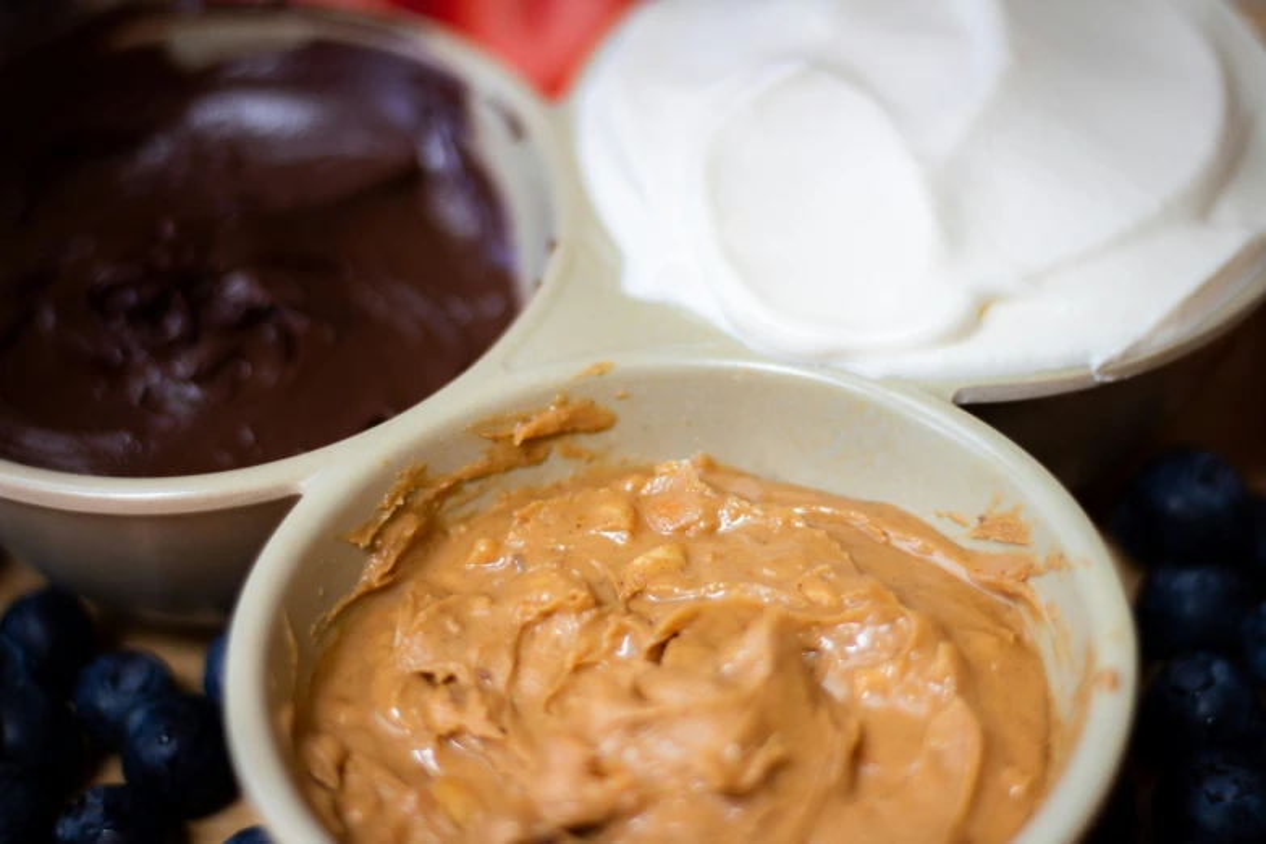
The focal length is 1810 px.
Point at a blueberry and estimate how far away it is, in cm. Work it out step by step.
Position in the image: (1184, 511)
Edges: (1113, 524), (1249, 498)
Size in pixels = sqrt((1249 - 1113)**2 + (524 - 498)**2) = 138 px
Real size ~ 1.6 cm
Depth = focal length * real size / size in pixels = 1810 * 1.6 / 138 = 21.0 cm
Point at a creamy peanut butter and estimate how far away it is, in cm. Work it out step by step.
Position in the image: (678, 671)
Edges: (316, 671), (1040, 671)
Size in pixels = 1040 - 316 = 724 px
Real size ~ 7.2 cm
Depth = focal length * real size / size in pixels = 1810 * 7.2 / 724 = 18.0 cm
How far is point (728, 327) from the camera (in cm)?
20.7
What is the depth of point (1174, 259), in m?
0.204
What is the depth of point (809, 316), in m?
0.204
